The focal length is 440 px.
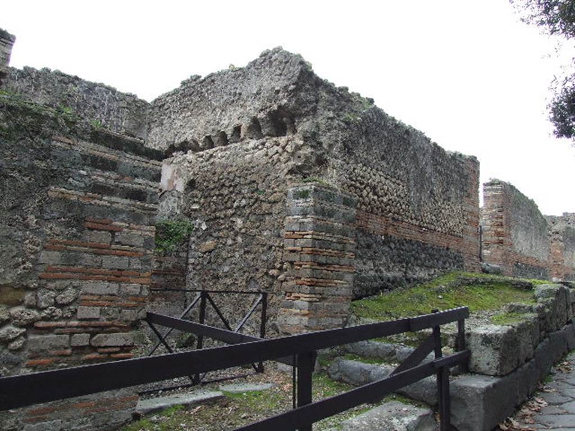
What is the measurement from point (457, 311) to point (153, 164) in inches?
125

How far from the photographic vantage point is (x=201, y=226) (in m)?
7.82

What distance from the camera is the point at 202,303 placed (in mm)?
5797

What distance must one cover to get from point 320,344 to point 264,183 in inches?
184

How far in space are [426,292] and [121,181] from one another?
19.3ft

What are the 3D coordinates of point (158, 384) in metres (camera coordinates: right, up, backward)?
(-1.54, -2.02, -5.28)

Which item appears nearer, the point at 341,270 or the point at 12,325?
the point at 12,325

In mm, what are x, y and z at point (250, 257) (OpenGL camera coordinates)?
(-574, -638, -6797)

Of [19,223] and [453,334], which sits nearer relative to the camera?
[19,223]

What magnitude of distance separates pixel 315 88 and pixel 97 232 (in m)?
4.25

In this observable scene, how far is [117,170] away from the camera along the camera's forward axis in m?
3.95

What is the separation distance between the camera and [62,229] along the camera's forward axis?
3.55 m

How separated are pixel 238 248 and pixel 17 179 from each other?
3921mm

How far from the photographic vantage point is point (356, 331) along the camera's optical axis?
8.61 ft

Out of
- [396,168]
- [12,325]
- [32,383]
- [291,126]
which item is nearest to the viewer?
[32,383]

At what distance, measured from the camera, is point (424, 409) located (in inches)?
160

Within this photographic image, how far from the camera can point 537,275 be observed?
50.4ft

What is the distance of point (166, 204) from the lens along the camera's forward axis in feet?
28.2

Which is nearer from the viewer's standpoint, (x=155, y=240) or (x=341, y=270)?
(x=341, y=270)

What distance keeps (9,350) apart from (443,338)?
13.5 feet

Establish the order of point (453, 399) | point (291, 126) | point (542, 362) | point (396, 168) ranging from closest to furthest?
point (453, 399)
point (542, 362)
point (291, 126)
point (396, 168)

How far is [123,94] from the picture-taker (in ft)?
31.8

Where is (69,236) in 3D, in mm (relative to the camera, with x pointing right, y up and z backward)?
(-1764, -173, -3578)
